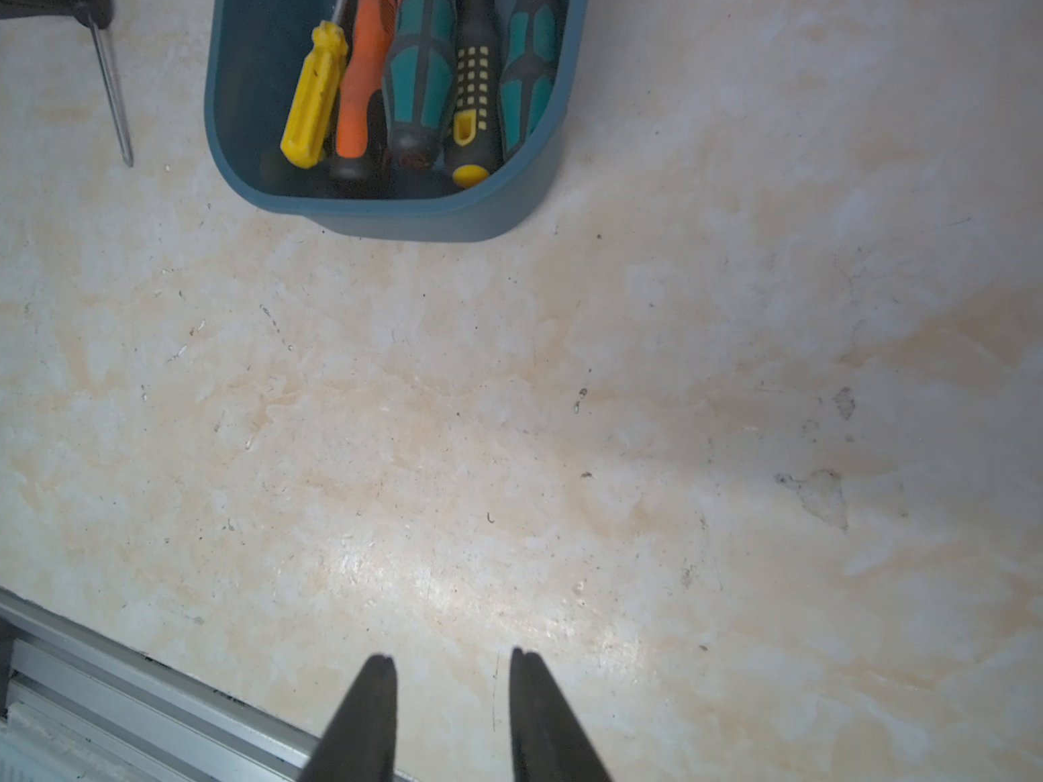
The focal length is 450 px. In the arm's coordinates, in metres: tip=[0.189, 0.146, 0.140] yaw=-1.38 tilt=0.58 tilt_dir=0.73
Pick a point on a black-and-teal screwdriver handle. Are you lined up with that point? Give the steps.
Black-and-teal screwdriver handle: pixel (416, 72)
Where the gripper would land: (543, 524)
Offset right in the picture ≈ -0.043 m
Offset up in the picture ≈ 0.177 m
Picture right, in the arm's axes = (cos(yaw), sin(yaw)) = (cos(-1.38), sin(-1.38)) = (0.190, -0.982)
Picture up, in the arm's axes = (-sin(yaw), cos(yaw)) = (0.982, 0.190)
Move = offset right × picture right + offset up × picture up = -0.043 × (0.190, -0.982) + 0.177 × (0.982, 0.190) = (0.166, 0.076) m
Target = tip + move = (0.189, 0.146) + (0.166, 0.076) = (0.355, 0.222) m
Length of the move = √(0.166² + 0.076²) = 0.183 m
Lined up (within 0.02 m)? 0.183 ≥ 0.02, so no
